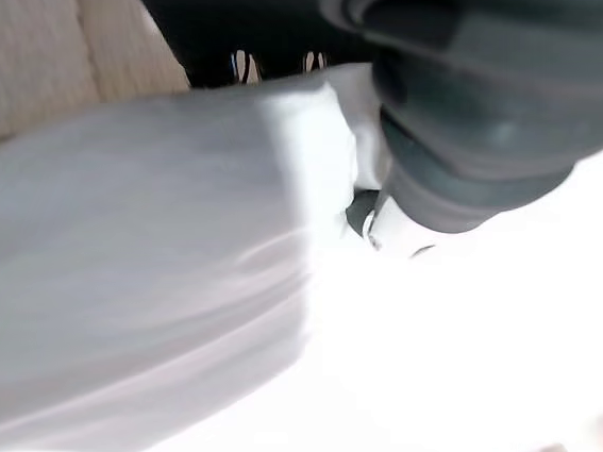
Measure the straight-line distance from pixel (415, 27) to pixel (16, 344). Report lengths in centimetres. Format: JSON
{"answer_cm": 17.8}
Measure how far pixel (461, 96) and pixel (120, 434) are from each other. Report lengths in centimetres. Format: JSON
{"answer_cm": 21.6}
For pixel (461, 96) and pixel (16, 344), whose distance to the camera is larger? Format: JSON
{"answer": "pixel (16, 344)"}
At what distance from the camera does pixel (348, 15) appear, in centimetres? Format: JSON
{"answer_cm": 7.9}
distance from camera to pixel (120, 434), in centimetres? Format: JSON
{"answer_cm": 17.2}
